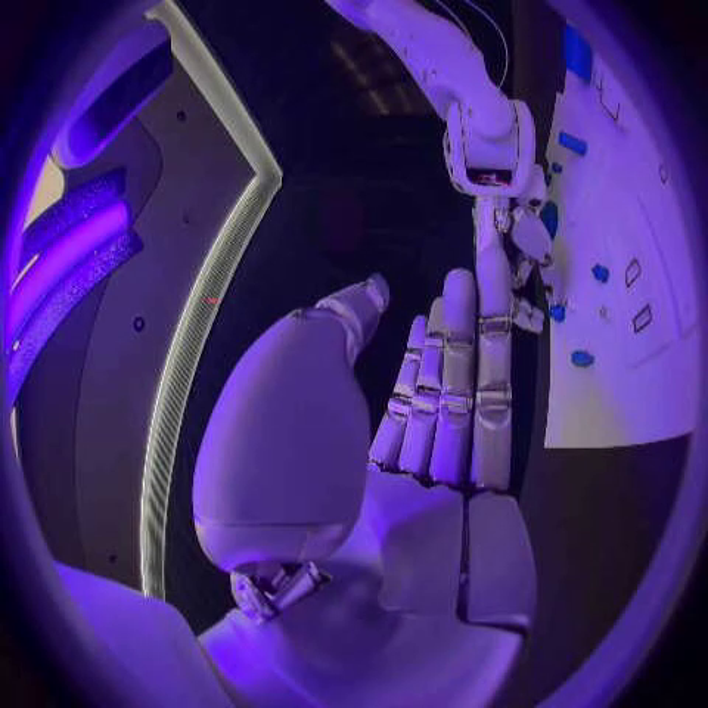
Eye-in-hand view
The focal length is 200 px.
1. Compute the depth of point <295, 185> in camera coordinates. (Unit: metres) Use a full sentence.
Point <295, 185> sits 1.393 m from the camera.
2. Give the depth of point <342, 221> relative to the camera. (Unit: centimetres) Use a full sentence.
Point <342, 221> lies at roughly 101.4 cm from the camera.
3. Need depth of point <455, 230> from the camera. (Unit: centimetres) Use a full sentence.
Point <455, 230> is at a depth of 74.2 cm.
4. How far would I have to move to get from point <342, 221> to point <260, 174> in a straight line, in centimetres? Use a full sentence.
The direct distance between point <342, 221> and point <260, 174> works out to 122.0 cm.
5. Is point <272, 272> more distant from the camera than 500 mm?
Yes.
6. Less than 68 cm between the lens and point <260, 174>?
No.
